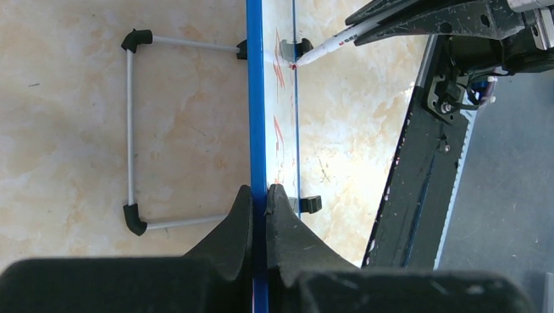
Relative to point x=19, y=164, point x=296, y=40 is further back by 11.6 cm.
Measured from the camera, point x=389, y=242 is 44.4 cm away.
The camera sees point x=551, y=228 at a depth of 66.8 cm.
The depth of point x=348, y=204 is 41.0 cm.
